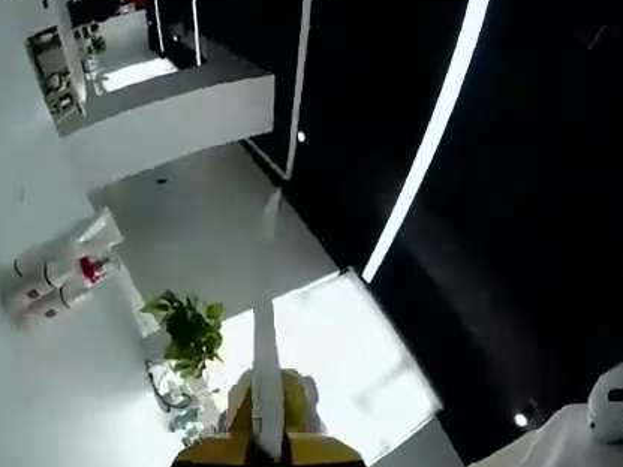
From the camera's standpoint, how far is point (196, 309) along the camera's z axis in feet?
4.109

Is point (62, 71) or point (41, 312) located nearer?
point (41, 312)

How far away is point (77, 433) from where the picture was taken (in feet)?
0.933

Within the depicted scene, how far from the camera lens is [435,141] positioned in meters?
1.748

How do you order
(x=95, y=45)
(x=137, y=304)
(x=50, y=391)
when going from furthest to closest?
(x=95, y=45) → (x=137, y=304) → (x=50, y=391)

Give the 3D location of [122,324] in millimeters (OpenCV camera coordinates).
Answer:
(-628, 288, 885)

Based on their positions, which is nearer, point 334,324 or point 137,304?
point 137,304

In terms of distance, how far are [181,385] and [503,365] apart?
2567 millimetres

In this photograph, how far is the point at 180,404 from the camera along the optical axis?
1.064 m

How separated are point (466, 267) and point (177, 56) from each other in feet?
18.569

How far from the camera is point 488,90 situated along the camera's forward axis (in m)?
1.713

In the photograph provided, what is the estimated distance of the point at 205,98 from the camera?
8.815 feet

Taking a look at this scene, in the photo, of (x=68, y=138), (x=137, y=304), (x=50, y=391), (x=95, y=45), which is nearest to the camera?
(x=50, y=391)

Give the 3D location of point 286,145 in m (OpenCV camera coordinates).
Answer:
(-0.257, -1.001, 3.509)

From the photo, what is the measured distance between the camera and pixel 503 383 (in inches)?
88.68

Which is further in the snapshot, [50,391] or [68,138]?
[68,138]

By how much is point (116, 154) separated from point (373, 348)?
10.168 ft

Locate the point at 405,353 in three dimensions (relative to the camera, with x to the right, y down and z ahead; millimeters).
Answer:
(969, 1161, 2913)

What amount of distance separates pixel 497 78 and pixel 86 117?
127.25 inches

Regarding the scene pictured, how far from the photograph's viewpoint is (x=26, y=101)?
515mm

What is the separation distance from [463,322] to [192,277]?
8.450 ft

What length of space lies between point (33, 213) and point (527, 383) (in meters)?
3.188

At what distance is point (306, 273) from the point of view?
3240 mm
